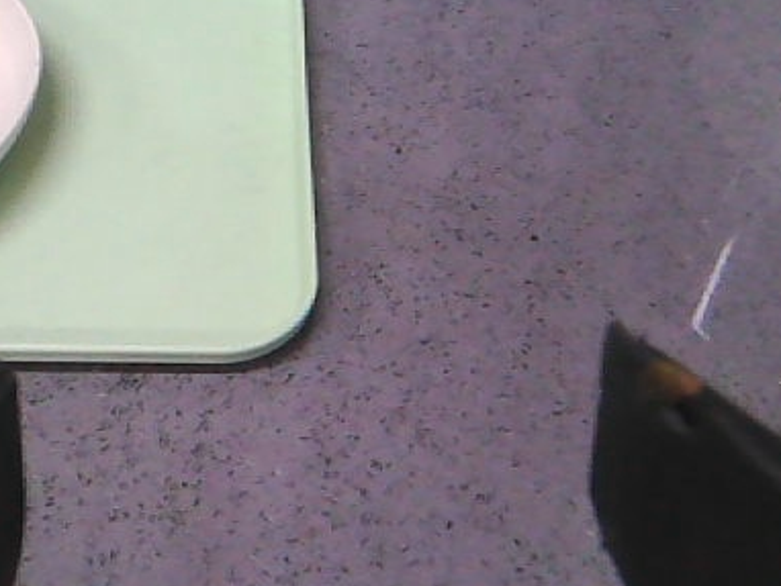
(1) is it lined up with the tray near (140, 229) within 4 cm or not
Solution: no
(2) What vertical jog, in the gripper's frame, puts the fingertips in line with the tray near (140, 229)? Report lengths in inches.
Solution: down: 3.6 in
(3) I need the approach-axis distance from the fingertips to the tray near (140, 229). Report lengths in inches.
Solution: ~9.8 in
